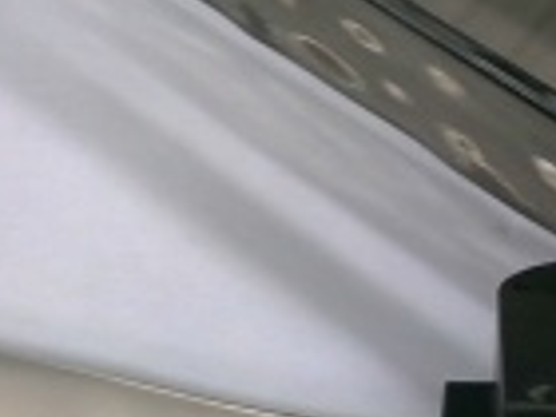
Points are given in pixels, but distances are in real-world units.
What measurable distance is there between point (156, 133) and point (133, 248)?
0.062ft

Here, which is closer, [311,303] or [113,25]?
[311,303]

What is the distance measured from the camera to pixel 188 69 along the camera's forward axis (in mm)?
144

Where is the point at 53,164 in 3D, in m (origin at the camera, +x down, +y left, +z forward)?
(-0.006, 0.032, 0.140)

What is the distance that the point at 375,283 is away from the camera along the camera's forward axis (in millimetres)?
122

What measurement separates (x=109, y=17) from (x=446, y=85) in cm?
6.6

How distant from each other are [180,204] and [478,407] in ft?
0.21

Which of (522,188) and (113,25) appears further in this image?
(113,25)

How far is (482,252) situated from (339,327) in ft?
0.08

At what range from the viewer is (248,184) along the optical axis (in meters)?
0.13

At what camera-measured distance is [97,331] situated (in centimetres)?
12.7

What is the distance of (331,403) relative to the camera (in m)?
0.12

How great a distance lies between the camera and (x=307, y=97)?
5.42 inches

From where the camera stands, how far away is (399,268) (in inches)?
4.83

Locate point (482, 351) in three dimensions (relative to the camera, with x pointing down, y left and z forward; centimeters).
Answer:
(2.0, -2.8, 11.5)

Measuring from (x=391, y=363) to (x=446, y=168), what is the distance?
0.102ft

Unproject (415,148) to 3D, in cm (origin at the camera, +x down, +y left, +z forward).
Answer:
(-0.9, -2.1, 13.1)

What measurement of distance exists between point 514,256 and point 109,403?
2.31 inches

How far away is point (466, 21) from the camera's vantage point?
0.457 ft

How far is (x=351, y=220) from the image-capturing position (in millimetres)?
127
